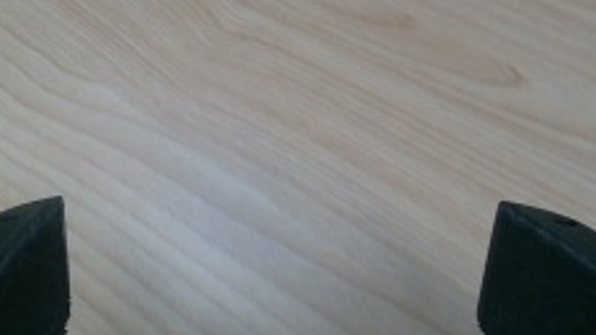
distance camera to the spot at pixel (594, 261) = 8.0 centimetres
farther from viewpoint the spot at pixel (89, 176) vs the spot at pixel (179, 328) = the spot at pixel (89, 176)
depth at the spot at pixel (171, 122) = 17.4 centimetres
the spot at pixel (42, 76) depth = 18.1 centimetres
